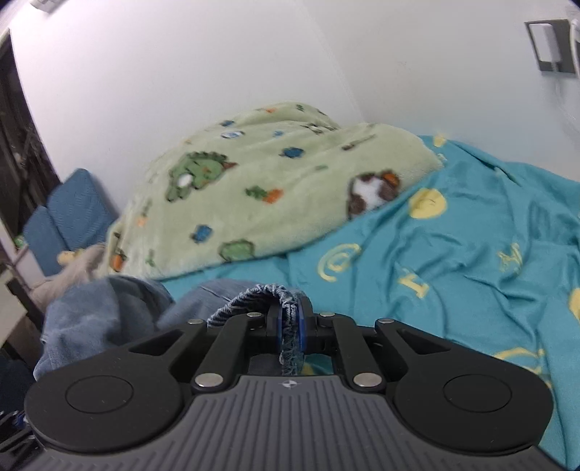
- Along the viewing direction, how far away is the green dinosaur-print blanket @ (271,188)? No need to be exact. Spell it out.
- fifty-three centimetres
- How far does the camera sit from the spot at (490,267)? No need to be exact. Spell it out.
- twenty-two centimetres
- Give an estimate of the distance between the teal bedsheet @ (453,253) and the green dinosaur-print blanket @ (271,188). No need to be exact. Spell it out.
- thirty-seven centimetres
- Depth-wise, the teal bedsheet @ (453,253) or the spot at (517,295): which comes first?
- the spot at (517,295)
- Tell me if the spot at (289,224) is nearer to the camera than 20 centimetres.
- no
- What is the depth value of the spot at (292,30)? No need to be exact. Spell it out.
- eighty-nine centimetres
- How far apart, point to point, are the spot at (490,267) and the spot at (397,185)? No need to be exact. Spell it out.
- twenty-two centimetres
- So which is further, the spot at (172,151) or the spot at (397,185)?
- the spot at (172,151)
